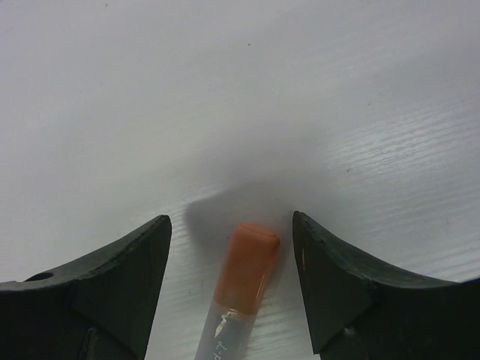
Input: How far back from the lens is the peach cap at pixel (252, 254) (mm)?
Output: It's about 141mm away.
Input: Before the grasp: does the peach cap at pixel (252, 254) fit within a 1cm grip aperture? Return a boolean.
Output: false
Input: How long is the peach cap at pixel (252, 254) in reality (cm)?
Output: Looks like 4.2cm.
